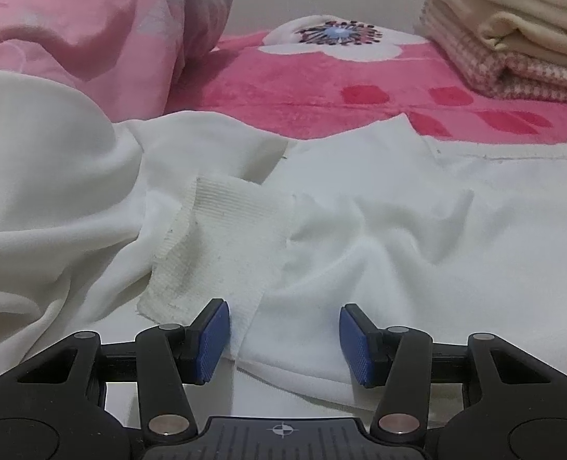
From the camera, how far is point (104,48) in centimeters? About 22.8 cm.
From the camera, how far is point (367,379) in centimeters? About 10.4 cm.
From the camera, how far is point (17,66) in centimeters? About 15.5 cm.
From the camera, how far is point (379,236) in centimeters? About 18.9 cm.
